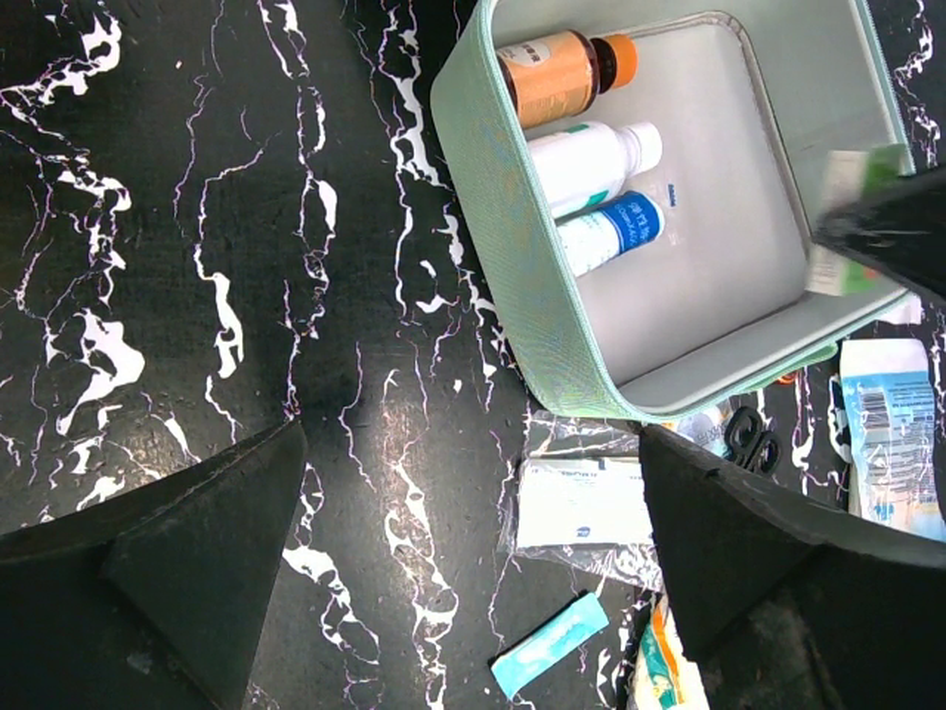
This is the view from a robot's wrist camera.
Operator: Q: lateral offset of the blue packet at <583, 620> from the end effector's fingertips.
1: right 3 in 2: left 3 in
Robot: 1
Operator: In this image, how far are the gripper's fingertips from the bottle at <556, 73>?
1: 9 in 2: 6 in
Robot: 1
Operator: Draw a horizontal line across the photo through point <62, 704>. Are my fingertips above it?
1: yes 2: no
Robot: 1
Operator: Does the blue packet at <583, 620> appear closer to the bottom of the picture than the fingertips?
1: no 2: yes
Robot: 2
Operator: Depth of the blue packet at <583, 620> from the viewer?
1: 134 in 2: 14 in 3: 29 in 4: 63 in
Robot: 2
